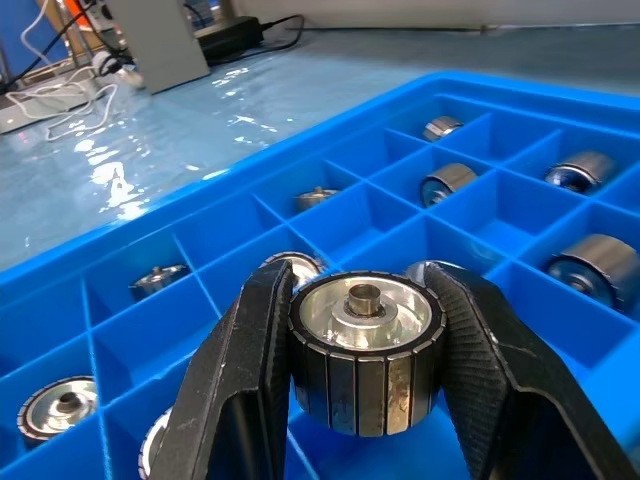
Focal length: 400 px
Before I do anything, I need to know how wide the metal roller located at (365, 345) is.
Roughly 2.9 cm.
How far away from the viewer does the metal roller located at (365, 345) sit?
About 7.5 cm from the camera.
